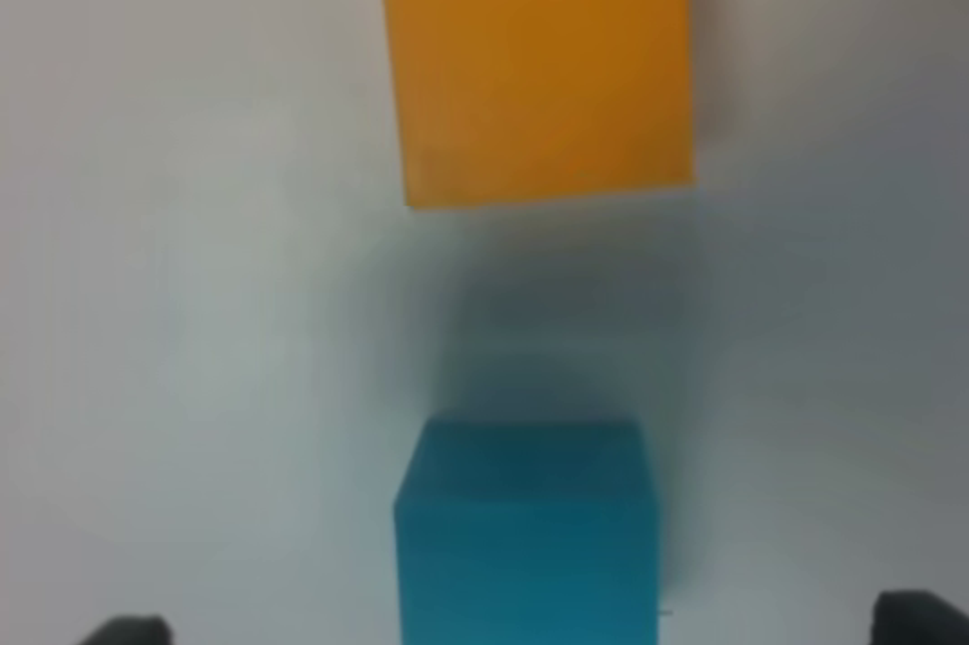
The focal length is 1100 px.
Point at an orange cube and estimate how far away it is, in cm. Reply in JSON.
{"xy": [534, 65], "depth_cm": 15.1}
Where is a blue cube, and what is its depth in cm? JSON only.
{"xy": [526, 571], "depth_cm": 17.1}
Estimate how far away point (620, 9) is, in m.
0.149
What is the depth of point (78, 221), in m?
0.202
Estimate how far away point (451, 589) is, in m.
0.172
